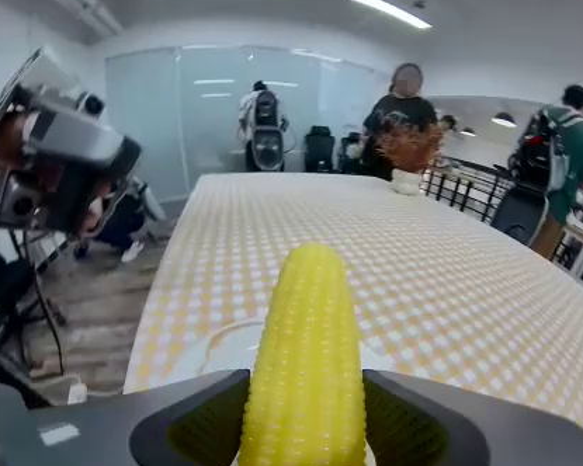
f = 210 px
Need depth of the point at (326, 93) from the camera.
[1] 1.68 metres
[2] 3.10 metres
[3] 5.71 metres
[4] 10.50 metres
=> [2] 3.10 metres
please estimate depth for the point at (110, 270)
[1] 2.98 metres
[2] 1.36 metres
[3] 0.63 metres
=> [2] 1.36 metres
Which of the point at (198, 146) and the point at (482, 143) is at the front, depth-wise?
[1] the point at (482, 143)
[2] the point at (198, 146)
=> [2] the point at (198, 146)
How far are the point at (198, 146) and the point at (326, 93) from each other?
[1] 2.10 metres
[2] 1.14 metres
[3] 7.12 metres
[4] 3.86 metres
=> [1] 2.10 metres
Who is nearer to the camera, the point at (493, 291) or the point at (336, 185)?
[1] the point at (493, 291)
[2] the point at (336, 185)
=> [1] the point at (493, 291)
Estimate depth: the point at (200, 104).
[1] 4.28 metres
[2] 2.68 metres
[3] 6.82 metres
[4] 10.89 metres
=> [2] 2.68 metres
